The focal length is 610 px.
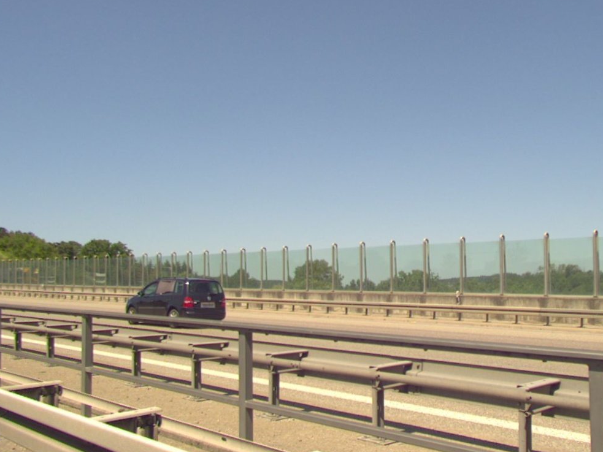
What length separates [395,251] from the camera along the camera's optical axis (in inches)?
1172

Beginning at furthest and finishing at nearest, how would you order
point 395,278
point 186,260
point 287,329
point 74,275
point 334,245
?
point 74,275, point 186,260, point 334,245, point 395,278, point 287,329

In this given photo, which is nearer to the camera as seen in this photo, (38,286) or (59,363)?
(59,363)

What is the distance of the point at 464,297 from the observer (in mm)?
26132

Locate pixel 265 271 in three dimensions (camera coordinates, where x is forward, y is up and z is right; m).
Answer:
(36.91, -2.65, -2.11)

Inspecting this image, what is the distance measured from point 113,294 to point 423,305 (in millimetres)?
31178

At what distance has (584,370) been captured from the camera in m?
10.3

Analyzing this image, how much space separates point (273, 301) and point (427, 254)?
39.3 ft

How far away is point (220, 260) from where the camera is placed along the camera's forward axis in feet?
130

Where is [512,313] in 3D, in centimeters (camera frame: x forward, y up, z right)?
(2316, -331, 829)

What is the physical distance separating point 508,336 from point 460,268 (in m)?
7.99

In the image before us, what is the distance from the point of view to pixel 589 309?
2206 cm

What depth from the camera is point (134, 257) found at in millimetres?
48988

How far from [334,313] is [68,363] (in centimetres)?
2224

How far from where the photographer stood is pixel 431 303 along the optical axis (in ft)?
90.0

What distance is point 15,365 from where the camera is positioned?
385 inches

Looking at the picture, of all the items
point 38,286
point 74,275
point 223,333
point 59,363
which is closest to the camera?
point 59,363

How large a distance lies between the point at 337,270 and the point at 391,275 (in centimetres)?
390

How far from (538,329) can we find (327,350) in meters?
11.7

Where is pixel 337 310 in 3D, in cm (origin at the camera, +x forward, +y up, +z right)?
(3177, -426, 192)

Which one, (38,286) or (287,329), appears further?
(38,286)

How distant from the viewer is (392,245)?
29.6 meters

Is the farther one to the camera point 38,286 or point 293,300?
point 38,286
